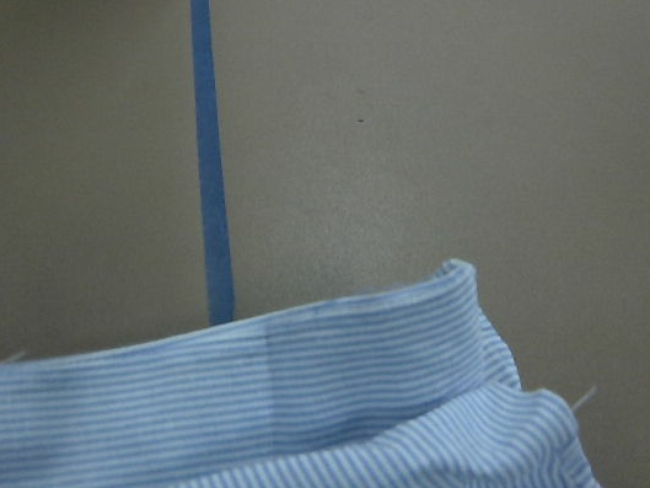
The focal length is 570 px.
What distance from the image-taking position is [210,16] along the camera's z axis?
1.004 feet

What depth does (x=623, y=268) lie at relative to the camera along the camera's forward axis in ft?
0.810

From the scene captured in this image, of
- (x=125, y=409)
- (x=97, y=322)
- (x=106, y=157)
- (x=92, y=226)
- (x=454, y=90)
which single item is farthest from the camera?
(x=454, y=90)

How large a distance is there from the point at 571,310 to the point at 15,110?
0.829ft

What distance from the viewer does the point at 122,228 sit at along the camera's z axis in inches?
8.75

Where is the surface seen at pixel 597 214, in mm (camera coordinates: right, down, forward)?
(125, -14, 263)

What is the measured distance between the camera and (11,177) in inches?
9.01

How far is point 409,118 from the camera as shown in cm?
28.2

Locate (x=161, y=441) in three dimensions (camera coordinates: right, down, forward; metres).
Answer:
(-0.049, 0.059, 0.170)

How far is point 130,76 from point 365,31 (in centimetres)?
13.1

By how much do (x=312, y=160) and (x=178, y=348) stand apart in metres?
0.110

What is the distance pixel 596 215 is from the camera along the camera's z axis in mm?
263

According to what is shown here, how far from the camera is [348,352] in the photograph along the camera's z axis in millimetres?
178

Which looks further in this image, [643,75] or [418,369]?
[643,75]

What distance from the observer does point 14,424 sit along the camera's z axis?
164 millimetres

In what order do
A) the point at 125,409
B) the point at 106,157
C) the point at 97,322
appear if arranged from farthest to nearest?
the point at 106,157, the point at 97,322, the point at 125,409

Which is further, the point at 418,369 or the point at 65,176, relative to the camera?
the point at 65,176

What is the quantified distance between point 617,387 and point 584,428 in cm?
2.4

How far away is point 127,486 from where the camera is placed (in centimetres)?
16.4

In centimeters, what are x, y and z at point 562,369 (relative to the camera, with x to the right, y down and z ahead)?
(8.8, 4.7, 21.5)

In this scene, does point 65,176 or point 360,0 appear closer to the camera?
point 65,176

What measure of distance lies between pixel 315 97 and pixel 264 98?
0.083ft

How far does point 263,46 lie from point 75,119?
0.104m
